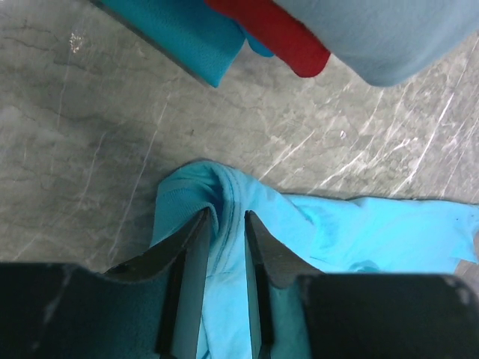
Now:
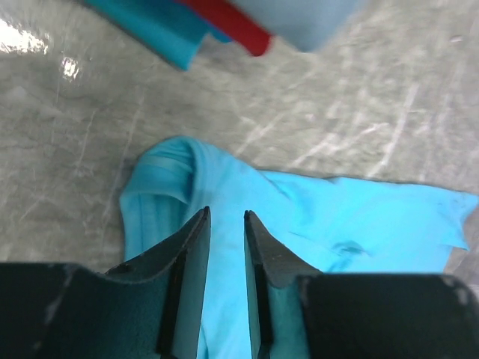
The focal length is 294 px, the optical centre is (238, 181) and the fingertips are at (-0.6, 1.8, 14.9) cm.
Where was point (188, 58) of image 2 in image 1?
[220, 73]
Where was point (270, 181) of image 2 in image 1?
[296, 206]
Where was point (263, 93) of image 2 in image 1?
[296, 109]
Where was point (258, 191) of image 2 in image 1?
[284, 219]
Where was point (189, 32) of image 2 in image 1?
[224, 42]
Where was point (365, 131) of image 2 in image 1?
[395, 147]
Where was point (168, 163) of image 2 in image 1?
[187, 190]
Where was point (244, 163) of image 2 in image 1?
[270, 187]
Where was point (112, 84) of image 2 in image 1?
[126, 101]
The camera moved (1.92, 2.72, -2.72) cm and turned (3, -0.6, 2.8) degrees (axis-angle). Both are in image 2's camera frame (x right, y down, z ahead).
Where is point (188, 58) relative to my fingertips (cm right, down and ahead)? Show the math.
In image 1: (220, 73)
Lens distortion: small
Without the rotation = (220, 73) rotated by (-3, 0.6, -2.8) degrees = (219, 91)
Shift in y = 91 - 58 = 33 px
Pixels from centre = 91 - 181 = -90 px
Depth = (focal length × move down - pixels from centre × move ahead) / shift = (294 × 2.72 - (-90) × (-2.72)) / 33 = (799.68 - 244.8) / 33 = 554.88 / 33 = 16.8 cm
Right of the camera = (x - centre x) × depth / focal length = (188 - 238) × 16.8 / 294 = -2.9 cm
Down from the camera = (y - centre y) × depth / focal length = (58 - 181) × 16.8 / 294 = -7.0 cm
Offset = (right, down, depth) - fingertips = (-2.9, -7.0, 16.8) - (-0.6, 1.8, 14.9) = (-2.3, -8.8, 1.9) cm
If I closed now, would that point be between the fingertips? no
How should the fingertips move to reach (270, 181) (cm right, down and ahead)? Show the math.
In image 1: (296, 206)
Lens distortion: small
Without the rotation = (296, 206) rotated by (-3, 0.6, -2.8) degrees = (301, 219)
Shift in y = 219 - 181 = 38 px
Pixels from centre = 219 - 181 = 38 px
Depth = (focal length × move down - pixels from centre × move ahead) / shift = (294 × 2.72 - 38 × (-2.72)) / 38 = (799.68 - (-103.36)) / 38 = 903.04 / 38 = 23.8 cm
Right of the camera = (x - centre x) × depth / focal length = (270 - 238) × 23.8 / 294 = 2.6 cm
Down from the camera = (y - centre y) × depth / focal length = (181 - 181) × 23.8 / 294 = 0.0 cm
Offset = (right, down, depth) - fingertips = (2.6, 0.0, 23.8) - (-0.6, 1.8, 14.9) = (3.2, -1.8, 8.9) cm
If I closed now, would that point be between the fingertips? no
